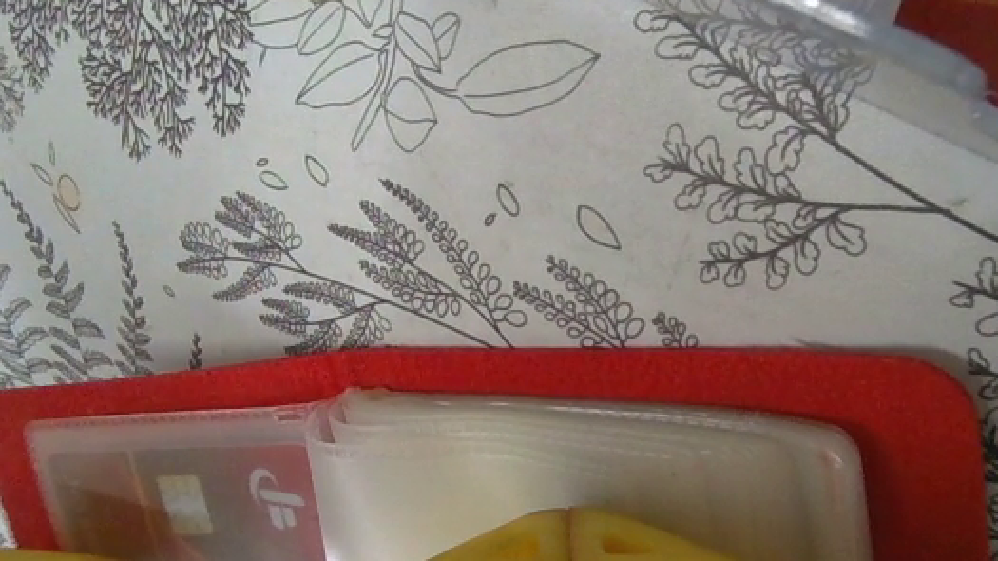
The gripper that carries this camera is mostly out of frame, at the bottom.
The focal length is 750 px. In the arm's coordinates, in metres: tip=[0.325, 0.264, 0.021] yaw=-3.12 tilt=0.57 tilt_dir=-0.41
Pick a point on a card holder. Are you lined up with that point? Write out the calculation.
Card holder: pixel (907, 445)
Spot straight below the gripper: (601, 514)
Gap right in the image ≈ 0.037 m
Gap up in the image ≈ 0.019 m
Image right, in the arm's axes = (cos(yaw), sin(yaw)) = (cos(-3.12), sin(-3.12)) = (-1.000, -0.022)
Image up, in the arm's axes = (-sin(yaw), cos(yaw)) = (0.022, -1.000)
Move = gap right × image right + gap up × image up = 0.037 × (-1.000, -0.022) + 0.019 × (0.022, -1.000) = (-0.037, -0.020) m
Target = tip + move = (0.325, 0.264) + (-0.037, -0.020) = (0.288, 0.244) m
Distance to move = √((-0.037)² + (-0.020)²) = 0.042 m
Lined up (within 0.02 m)? 0.042 ≥ 0.02, so no
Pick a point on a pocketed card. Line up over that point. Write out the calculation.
Pocketed card: pixel (177, 514)
Spot straight below the gripper: (601, 514)
Gap right in the image ≈ -0.075 m
Gap up in the image ≈ -0.013 m
Image right, in the arm's axes = (cos(yaw), sin(yaw)) = (cos(-3.12), sin(-3.12)) = (-1.000, -0.022)
Image up, in the arm's axes = (-sin(yaw), cos(yaw)) = (0.022, -1.000)
Move = gap right × image right + gap up × image up = -0.075 × (-1.000, -0.022) + (-0.013) × (0.022, -1.000) = (0.075, 0.015) m
Target = tip + move = (0.325, 0.264) + (0.075, 0.015) = (0.400, 0.279) m
Distance to move = √(0.075² + 0.015²) = 0.076 m
Lined up before moving (within 0.02 m)? 0.076 ≥ 0.02, so no
